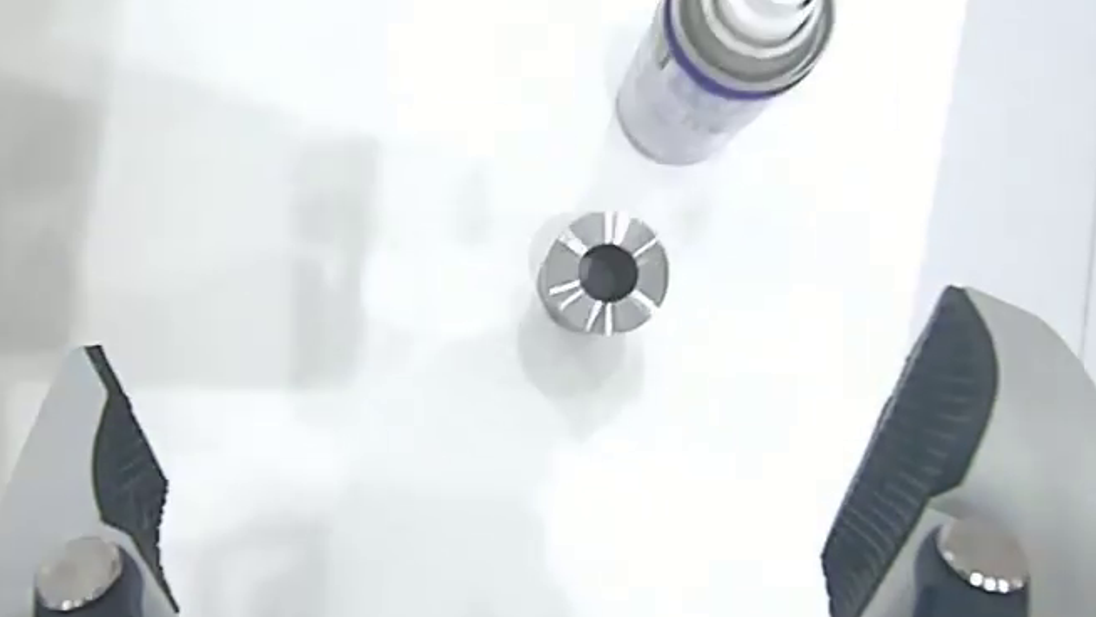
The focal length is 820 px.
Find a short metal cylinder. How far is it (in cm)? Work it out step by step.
Pixel: (609, 267)
Endpoints: (538, 274), (669, 274)
Size in pixels = 669 - 538 = 131 px
Real size ≈ 4.1 cm
Distance = focal length × real size / size in pixels = 820 × 4.1 / 131 = 25.7 cm
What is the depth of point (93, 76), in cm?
29.5
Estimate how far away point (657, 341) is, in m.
0.302
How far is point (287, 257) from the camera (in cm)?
29.7
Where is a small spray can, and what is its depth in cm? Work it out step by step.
Pixel: (743, 22)
Endpoints: (659, 5), (781, 94)
Size in pixels = √((781 - 659)² + (94 - 5)²) = 151 px
Real size ≈ 4.0 cm
Distance = focal length × real size / size in pixels = 820 × 4.0 / 151 = 21.7 cm
